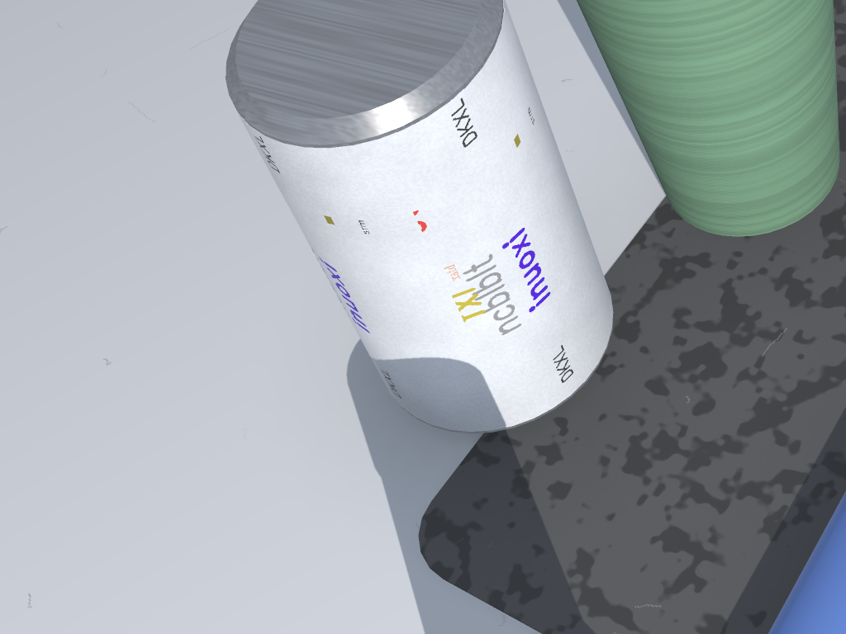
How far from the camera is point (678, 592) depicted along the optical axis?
439 mm

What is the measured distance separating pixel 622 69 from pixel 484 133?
0.065 m

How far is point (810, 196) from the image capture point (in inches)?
19.36

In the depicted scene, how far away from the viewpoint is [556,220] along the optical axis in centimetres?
44.3

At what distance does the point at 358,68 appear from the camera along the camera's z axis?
0.401 metres

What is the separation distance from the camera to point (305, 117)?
1.302 feet

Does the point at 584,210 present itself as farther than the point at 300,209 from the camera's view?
Yes

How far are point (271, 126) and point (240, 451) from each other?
13.2cm

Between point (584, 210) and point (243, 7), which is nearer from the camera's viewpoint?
point (584, 210)

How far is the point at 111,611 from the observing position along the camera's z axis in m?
0.486

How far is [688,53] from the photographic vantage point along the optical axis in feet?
1.430

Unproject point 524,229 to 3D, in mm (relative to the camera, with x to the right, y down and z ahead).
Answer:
(24, -21, 431)

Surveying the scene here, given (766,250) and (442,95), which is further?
(766,250)

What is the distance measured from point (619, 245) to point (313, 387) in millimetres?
94

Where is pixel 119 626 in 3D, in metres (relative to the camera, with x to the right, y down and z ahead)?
(-0.080, 0.082, 0.483)

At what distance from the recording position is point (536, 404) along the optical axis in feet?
1.552

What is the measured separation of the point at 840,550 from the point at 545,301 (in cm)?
9.5
